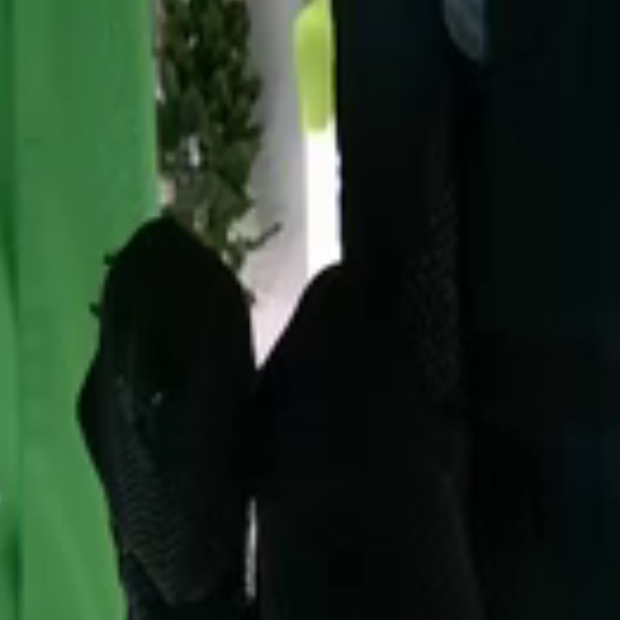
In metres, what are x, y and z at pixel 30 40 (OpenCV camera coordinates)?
(-0.594, -0.321, 1.192)

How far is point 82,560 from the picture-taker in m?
1.349

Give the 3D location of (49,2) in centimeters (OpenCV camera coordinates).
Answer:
(-56.4, -37.3, 121.6)

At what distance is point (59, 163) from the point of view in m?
1.239

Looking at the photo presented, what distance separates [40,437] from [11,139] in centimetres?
37.8

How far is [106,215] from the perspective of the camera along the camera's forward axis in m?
1.318

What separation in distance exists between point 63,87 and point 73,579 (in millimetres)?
668

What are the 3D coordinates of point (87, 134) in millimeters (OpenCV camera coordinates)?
(-512, -225, 1278)

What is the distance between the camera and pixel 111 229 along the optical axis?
4.360ft

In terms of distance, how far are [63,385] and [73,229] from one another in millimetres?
209

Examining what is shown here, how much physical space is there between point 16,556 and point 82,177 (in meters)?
0.518

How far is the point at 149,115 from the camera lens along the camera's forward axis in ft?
4.519

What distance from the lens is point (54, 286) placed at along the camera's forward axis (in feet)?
4.104

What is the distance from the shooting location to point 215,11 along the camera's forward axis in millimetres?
2818

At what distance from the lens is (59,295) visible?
1.258m

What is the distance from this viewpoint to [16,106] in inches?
46.47

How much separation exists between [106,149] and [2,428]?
0.428 m
